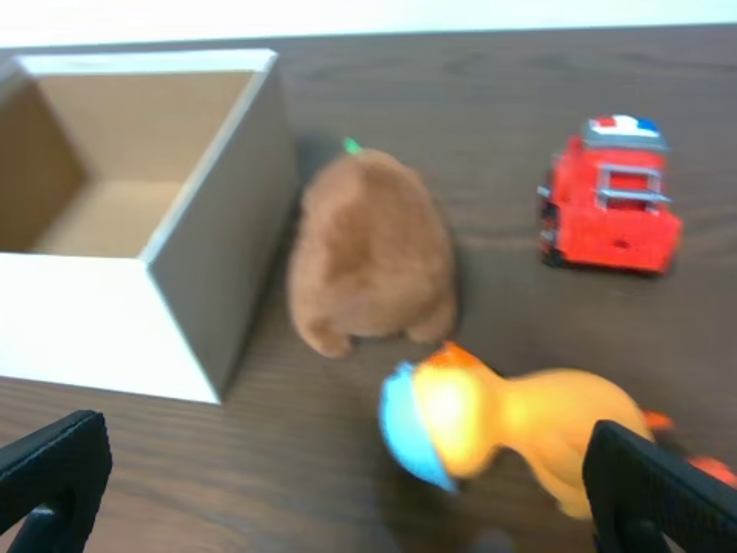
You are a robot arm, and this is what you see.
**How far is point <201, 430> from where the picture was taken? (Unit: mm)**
242 millimetres

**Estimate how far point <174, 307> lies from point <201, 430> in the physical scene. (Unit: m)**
0.075 metres

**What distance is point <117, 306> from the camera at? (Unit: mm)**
198 millimetres

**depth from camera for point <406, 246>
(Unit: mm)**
228 millimetres

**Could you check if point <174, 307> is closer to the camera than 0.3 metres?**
yep

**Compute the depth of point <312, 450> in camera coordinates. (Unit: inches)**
9.1 inches

